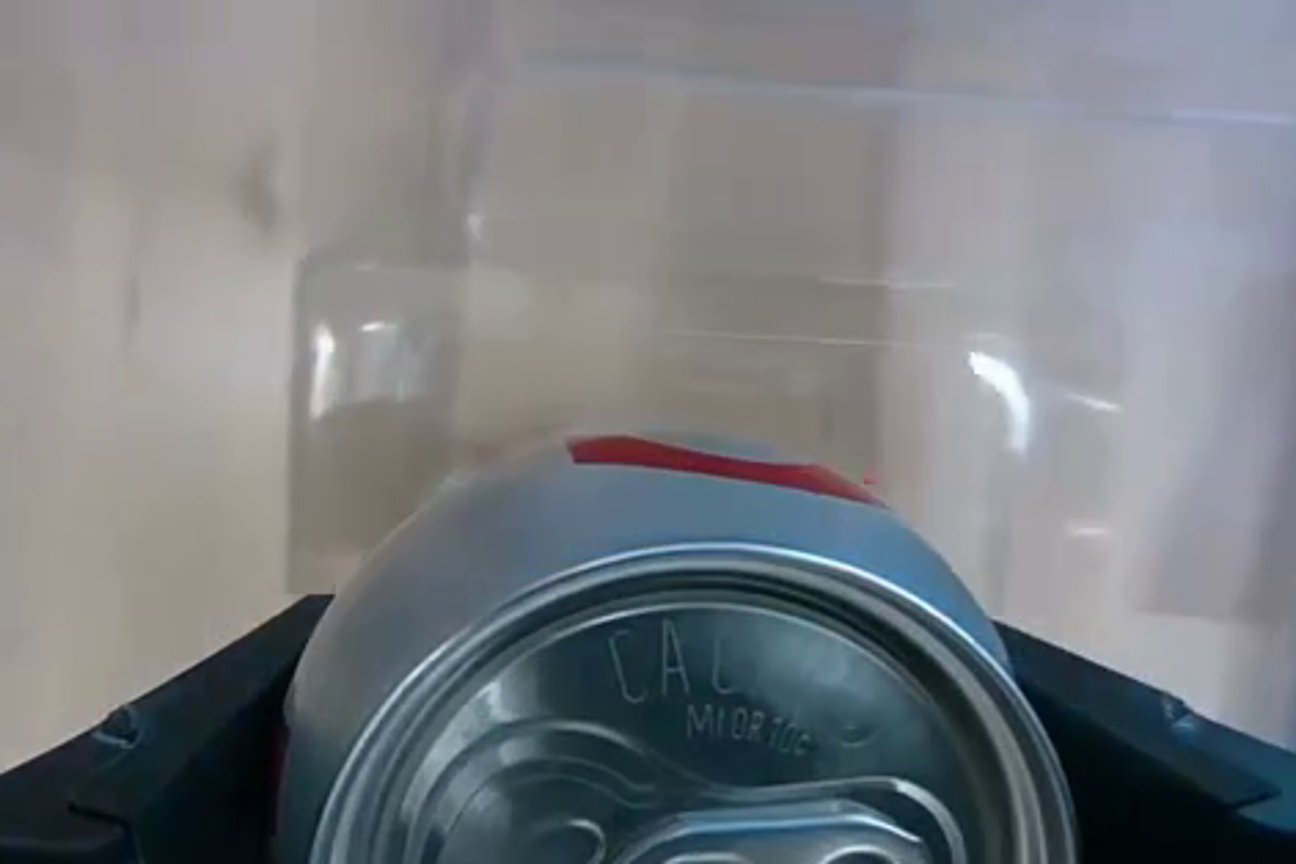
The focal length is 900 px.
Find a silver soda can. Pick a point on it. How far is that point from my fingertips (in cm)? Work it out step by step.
Where the fingertips would meet: pixel (636, 646), depth ≈ 10.9 cm
Silver soda can: pixel (675, 760), depth ≈ 7.3 cm
Forward = object depth − fingertip depth = 7.3 − 10.9 = -3.6 cm
Right of the fingertips ≈ 0.0 cm
Down from the fingertips ≈ 0.3 cm
Total distance = √(forward² + right² + down²) = √((-3.6)² + 0.0² + 0.3²) = 3.6 cm
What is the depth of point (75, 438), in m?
0.21
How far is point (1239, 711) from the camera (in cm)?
24.0
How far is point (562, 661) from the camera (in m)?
0.07
